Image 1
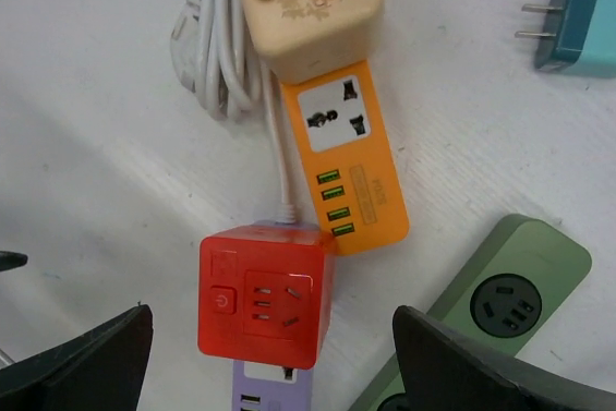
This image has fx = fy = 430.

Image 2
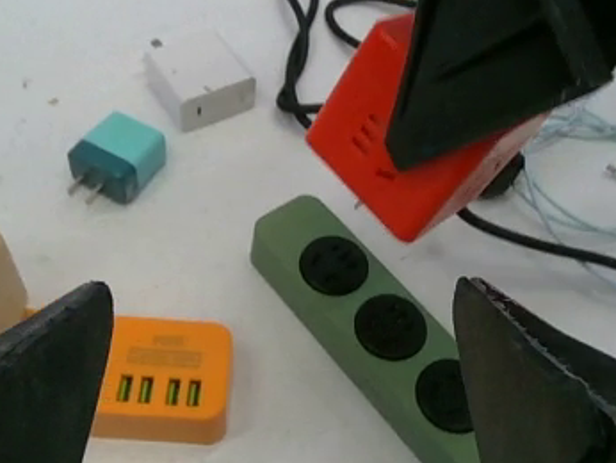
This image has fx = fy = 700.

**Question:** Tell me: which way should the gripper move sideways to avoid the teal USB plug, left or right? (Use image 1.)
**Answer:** left

